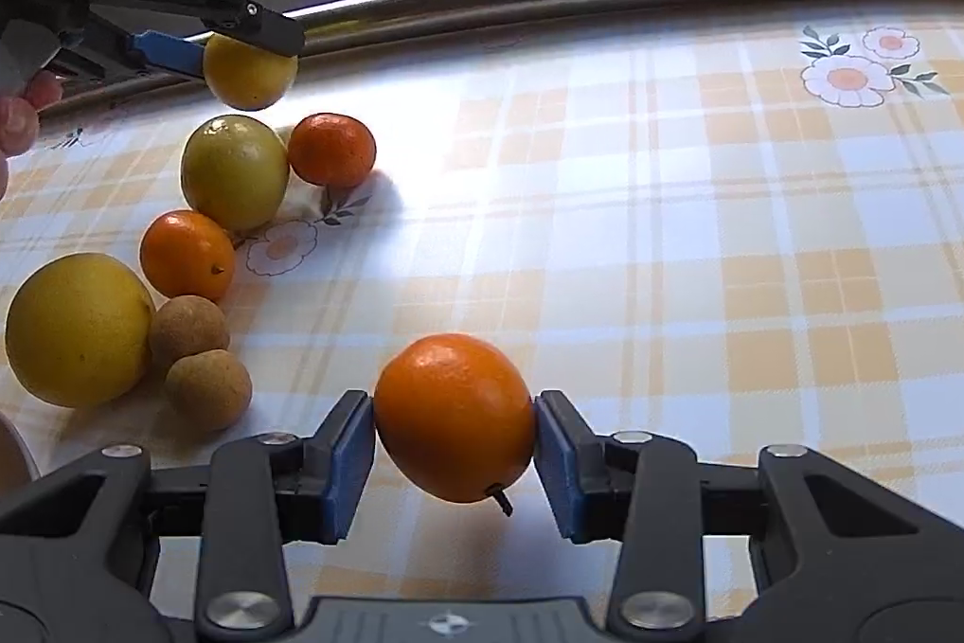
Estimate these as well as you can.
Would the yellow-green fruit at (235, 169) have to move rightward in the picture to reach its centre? yes
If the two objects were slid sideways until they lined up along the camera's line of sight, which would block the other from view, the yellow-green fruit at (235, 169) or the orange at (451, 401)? the orange
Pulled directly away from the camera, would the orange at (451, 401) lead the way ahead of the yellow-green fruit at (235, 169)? no
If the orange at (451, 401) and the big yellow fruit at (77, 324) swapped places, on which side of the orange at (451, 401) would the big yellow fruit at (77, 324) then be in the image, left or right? right
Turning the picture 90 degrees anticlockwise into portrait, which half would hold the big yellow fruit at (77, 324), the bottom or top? bottom
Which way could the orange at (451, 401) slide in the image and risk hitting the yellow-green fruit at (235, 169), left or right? left
